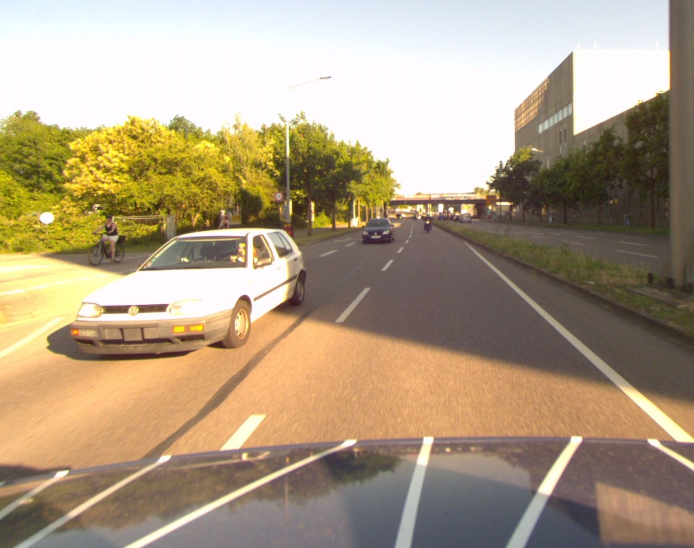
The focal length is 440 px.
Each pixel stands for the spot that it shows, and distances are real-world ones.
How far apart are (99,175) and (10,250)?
6898 mm

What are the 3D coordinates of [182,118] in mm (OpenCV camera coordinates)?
(-26580, -26147, 76960)

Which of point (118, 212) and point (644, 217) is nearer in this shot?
point (118, 212)

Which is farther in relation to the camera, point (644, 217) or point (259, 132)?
point (259, 132)

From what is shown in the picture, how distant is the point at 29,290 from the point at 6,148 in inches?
3153

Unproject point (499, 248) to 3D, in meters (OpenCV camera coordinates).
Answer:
(5.77, -0.91, 15.57)

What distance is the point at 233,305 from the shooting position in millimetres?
5641

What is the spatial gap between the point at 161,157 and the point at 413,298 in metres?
27.2

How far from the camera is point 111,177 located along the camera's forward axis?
30.6m

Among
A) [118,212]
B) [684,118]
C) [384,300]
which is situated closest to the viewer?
[684,118]

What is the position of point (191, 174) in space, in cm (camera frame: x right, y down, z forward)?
(-1150, -785, 3593)

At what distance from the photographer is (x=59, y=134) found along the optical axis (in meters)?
76.2

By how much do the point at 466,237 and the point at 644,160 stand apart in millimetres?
17029

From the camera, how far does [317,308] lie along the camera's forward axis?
851 centimetres

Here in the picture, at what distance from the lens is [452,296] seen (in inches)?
341

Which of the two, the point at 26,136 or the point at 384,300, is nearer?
the point at 384,300

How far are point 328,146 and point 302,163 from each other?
86.6 inches

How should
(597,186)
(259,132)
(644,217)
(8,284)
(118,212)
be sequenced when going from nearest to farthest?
(8,284), (118,212), (597,186), (644,217), (259,132)

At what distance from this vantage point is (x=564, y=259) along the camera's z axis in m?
10.3

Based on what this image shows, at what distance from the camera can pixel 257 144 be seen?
55.8 meters

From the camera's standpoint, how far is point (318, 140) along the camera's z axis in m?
30.6

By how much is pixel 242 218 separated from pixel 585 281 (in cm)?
3698

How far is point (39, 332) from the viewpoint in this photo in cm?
818
